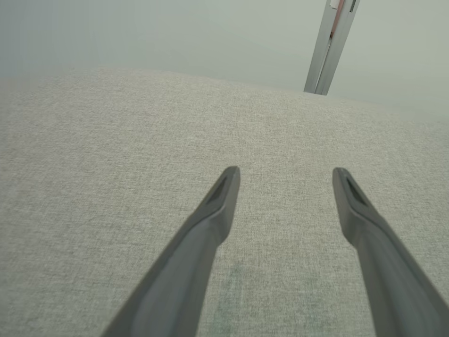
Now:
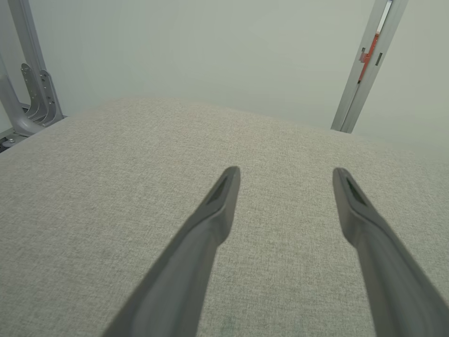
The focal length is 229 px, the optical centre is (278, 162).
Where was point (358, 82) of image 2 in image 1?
[331, 34]
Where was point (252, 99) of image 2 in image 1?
[210, 61]
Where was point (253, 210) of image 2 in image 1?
[178, 211]
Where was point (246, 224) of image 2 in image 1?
[165, 234]
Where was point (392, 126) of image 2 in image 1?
[370, 85]
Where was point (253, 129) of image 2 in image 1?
[195, 96]
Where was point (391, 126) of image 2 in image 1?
[369, 84]
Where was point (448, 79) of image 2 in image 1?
[431, 25]
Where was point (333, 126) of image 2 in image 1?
[306, 88]
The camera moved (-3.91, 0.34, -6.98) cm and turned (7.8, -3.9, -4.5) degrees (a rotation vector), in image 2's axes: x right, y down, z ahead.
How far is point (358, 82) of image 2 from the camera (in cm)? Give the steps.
Same point in image 1: (331, 34)
Lens distortion: small
Without the rotation = (331, 34) rotated by (-7.8, 3.9, 4.5) degrees = (352, 75)
Disparity in y = 75 − 82 = -7 px, too small to triangulate
Depth by eye ≈ 69.1 cm
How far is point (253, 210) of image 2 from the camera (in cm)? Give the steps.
Same point in image 1: (178, 211)
Lens distortion: small
Without the rotation = (178, 211) rotated by (-7.8, 3.9, 4.5) degrees = (188, 235)
Disparity in x = 188 − 253 = -65 px
Pixels from centre = 188 − 278 = -90 px
Depth = (focal length × move right − pixels from centre × move ahead) ÷ disparity = (229 × (-3.91) − (-90) × (-6.98)) ÷ (-65) = (-895.39 − 628.2) ÷ (-65) = -1523.59 ÷ (-65) = 23.4 cm
